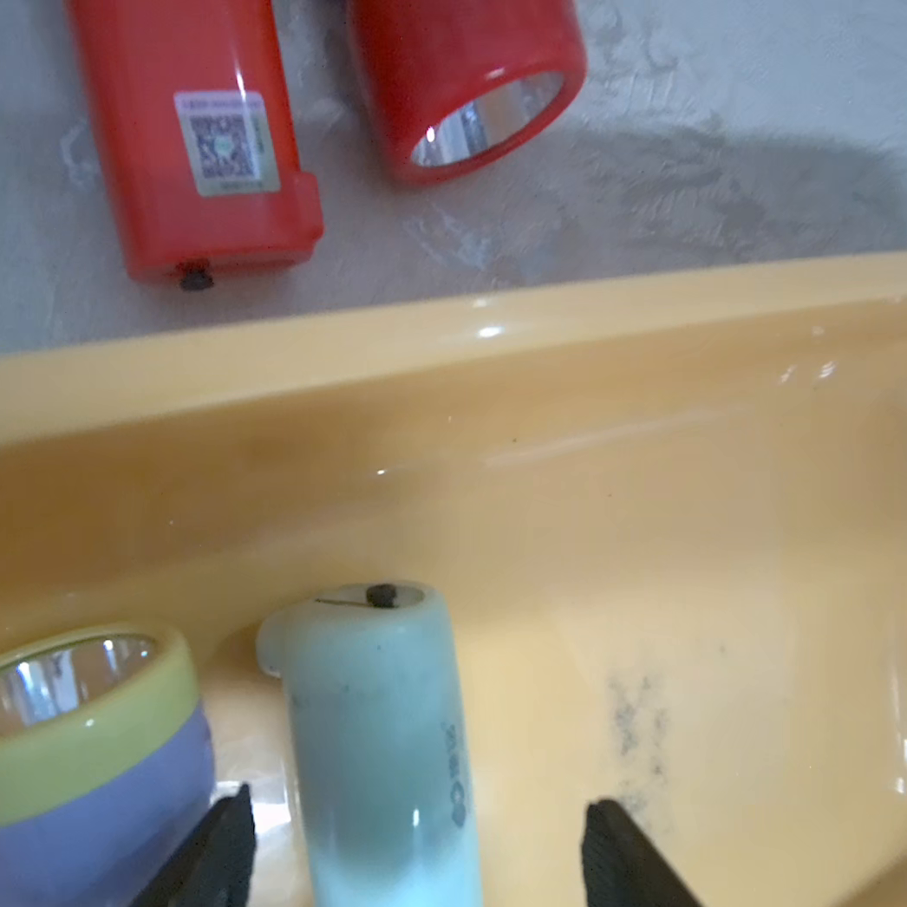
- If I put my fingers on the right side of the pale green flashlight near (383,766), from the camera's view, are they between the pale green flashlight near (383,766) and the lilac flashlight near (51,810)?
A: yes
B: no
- B
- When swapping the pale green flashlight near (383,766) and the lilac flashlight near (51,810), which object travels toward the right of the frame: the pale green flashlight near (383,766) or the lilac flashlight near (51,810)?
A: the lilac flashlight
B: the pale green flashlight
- A
